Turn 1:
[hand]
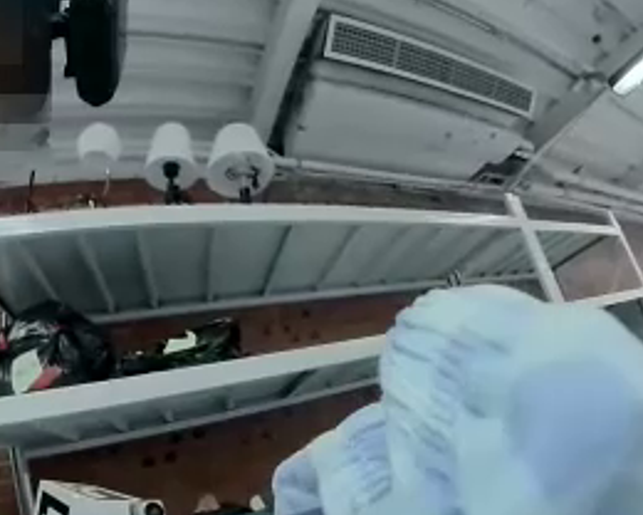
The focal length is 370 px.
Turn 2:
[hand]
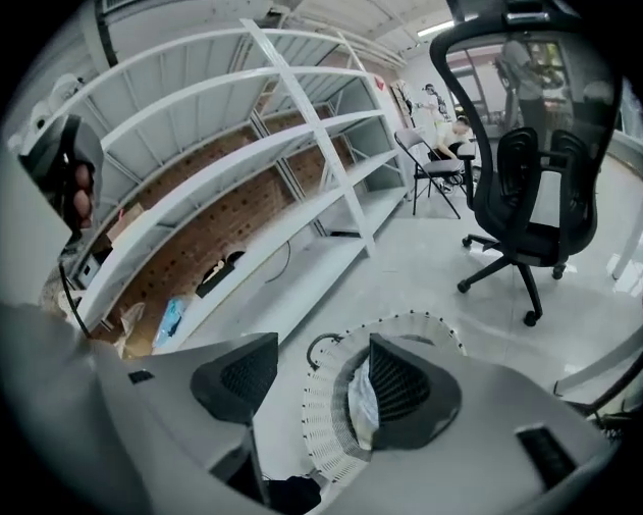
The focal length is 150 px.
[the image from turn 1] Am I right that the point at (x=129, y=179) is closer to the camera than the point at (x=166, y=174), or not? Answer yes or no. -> no
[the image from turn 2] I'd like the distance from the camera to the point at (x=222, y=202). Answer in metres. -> approx. 1.03 meters
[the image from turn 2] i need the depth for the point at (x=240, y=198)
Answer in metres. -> approx. 1.11 meters
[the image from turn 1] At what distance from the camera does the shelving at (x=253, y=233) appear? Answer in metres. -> approx. 1.12 meters
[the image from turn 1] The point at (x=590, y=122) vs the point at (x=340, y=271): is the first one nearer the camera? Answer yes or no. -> no
